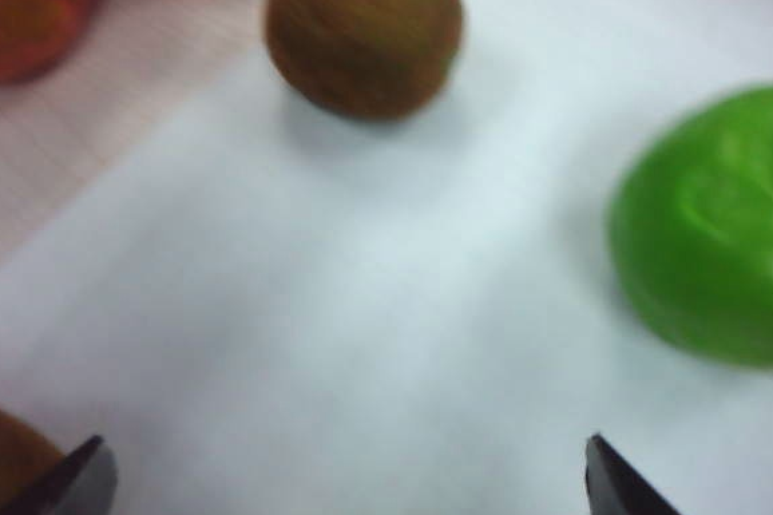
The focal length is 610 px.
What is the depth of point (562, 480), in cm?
17.8
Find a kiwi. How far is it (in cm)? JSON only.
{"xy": [365, 26], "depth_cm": 19.1}
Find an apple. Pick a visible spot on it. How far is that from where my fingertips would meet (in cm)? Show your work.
Where the fingertips would meet: at (347, 443), depth ≈ 9.6 cm
Apple: at (732, 222), depth ≈ 14.2 cm
Forward = object depth - fingertip depth = 14.2 - 9.6 = 4.6 cm
Right of the fingertips ≈ 8.5 cm
Down from the fingertips ≈ -3.3 cm
Distance = √(forward² + right² + down²) = √(4.6² + 8.5² + (-3.3)²) = 10.2 cm
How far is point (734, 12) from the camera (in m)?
0.258
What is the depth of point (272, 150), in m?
0.225
